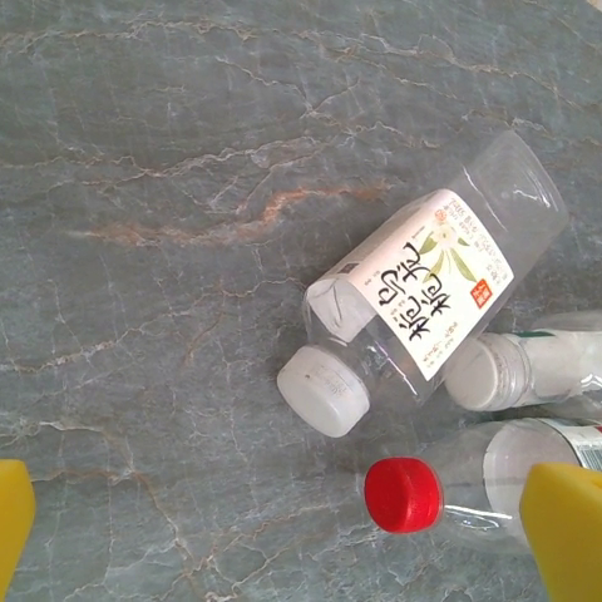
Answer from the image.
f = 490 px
Input: If someone crossed the white label at (427, 289) over to the gripper's opposite side, would it move right or left as seen by the camera?
Output: left
Input: Swiping the white label at (427, 289) away from the gripper: right or left, from the camera's view?
Output: right
Input: In a horizontally flipped copy of this photo, which side of the red cap at (401, 496) would the red label at (590, 455) be on: right or left?
Output: left
Input: Would cropping away the left half of this picture keep the red cap at (401, 496) in view?
Output: yes
